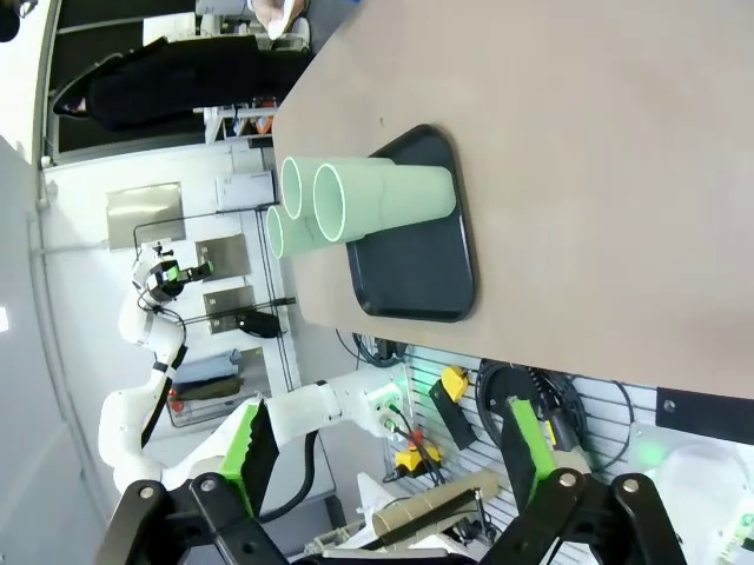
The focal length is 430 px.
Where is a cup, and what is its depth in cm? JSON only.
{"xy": [359, 200], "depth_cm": 43.7}
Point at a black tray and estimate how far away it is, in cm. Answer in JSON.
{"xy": [412, 271], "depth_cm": 62.9}
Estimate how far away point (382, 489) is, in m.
1.147
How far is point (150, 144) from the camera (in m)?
3.665
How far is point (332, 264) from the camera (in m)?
0.900
